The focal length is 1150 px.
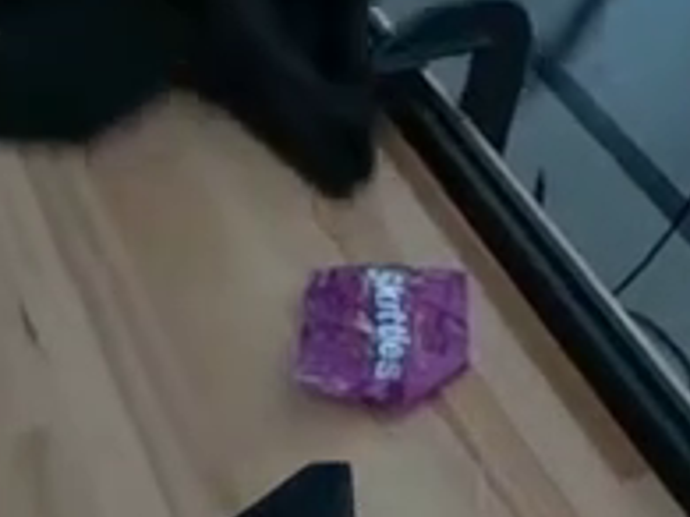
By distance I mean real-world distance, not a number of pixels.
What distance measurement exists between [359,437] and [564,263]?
0.13 metres

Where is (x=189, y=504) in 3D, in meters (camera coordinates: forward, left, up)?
(0.401, 0.053, -0.085)

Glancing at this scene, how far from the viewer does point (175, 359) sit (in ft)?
1.47

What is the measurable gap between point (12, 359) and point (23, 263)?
5.3 cm

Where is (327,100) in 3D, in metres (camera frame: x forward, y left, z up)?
(0.344, 0.005, 0.046)

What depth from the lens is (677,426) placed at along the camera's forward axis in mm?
439

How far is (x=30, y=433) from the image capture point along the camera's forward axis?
414 mm

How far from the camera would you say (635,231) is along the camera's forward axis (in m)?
1.98

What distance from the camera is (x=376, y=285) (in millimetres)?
473

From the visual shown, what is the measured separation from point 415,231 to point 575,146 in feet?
5.55

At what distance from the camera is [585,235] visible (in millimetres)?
1951

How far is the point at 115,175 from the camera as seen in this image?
0.53 meters

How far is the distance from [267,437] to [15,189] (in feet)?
0.55

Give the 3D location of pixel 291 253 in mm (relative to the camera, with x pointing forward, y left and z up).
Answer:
(504, 22, 2)

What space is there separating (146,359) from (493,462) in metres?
0.14

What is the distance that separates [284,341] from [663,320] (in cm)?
145.2

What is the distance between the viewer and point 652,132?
88.03 inches

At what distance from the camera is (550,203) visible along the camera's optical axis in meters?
2.01
